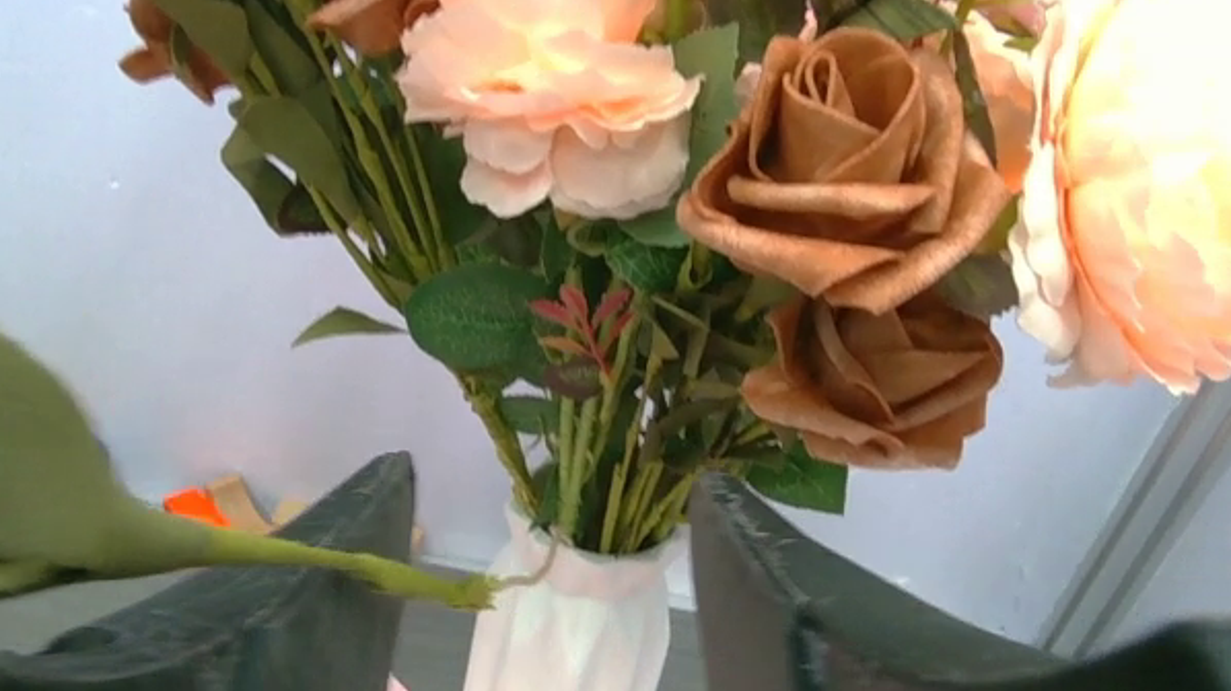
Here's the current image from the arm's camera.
1. Which has more distance from the camera: the white vase seen at <569, 650> or the brown rose seen at <847, 196>? Tell me briefly.
the white vase
2. How wide is the brown rose seen at <847, 196> where the fingers would close on it? Roughly is fine. Tell me briefly.
Roughly 4 centimetres.
3. Measure the brown rose seen at <847, 196> to the white vase seen at <569, 650>, straight line. Roughly is fine. Tell me briefly.
approx 24 centimetres
